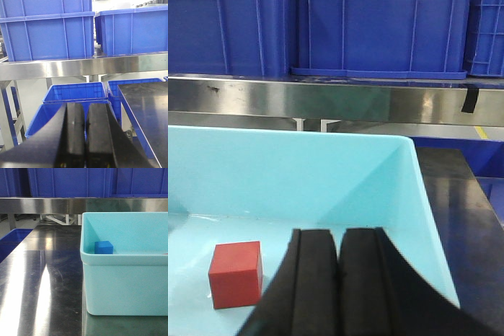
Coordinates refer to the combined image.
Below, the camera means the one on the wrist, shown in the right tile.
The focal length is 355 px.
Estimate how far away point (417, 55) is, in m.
0.707
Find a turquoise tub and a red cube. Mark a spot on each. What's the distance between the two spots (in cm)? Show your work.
Turquoise tub: pixel (322, 181), depth ≈ 36.0 cm
Red cube: pixel (236, 274), depth ≈ 25.5 cm
Offset across the image ≈ 8.1 cm
Depth offset = 36.0 − 25.5 = 10.5 cm
Distance = √(offset across the image² + depth offset²) = √(8.1² + 10.5²) = 13.3 cm
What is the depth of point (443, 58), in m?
0.703
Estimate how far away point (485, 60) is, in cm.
71.3
